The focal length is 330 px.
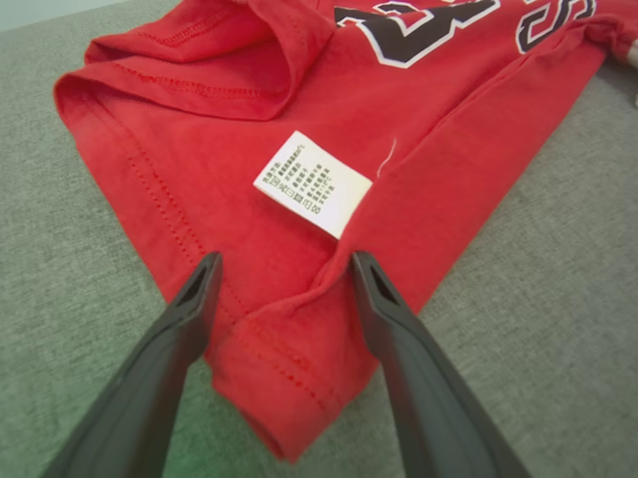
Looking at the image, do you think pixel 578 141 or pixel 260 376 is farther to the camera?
pixel 578 141

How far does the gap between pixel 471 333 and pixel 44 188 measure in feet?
0.529

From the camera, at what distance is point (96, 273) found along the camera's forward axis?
9.7cm

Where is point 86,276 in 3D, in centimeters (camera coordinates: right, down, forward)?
(-7.5, 1.2, 9.5)

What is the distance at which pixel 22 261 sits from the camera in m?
0.095

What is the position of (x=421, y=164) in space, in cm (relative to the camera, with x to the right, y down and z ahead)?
(3.9, -2.9, 13.2)

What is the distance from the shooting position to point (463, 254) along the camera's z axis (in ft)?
0.397

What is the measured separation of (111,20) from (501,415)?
0.295 meters

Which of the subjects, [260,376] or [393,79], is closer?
[260,376]

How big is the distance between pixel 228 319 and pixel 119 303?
0.113ft

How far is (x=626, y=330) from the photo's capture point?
0.117m

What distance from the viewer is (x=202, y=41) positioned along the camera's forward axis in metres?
0.142

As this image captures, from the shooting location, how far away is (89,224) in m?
0.106

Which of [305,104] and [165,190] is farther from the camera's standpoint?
[305,104]

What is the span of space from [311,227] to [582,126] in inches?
5.80

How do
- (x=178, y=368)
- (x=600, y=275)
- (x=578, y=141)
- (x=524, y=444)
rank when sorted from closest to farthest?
(x=178, y=368) < (x=524, y=444) < (x=600, y=275) < (x=578, y=141)

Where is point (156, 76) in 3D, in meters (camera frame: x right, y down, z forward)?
(-0.068, -0.069, 0.131)

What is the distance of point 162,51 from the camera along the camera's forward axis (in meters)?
0.140

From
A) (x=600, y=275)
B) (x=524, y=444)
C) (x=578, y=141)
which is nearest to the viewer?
(x=524, y=444)

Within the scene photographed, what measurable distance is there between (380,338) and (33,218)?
0.125 metres

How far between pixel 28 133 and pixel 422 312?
17.8 cm

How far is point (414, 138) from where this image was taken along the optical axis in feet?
0.467

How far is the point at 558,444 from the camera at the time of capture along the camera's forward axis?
9.5cm
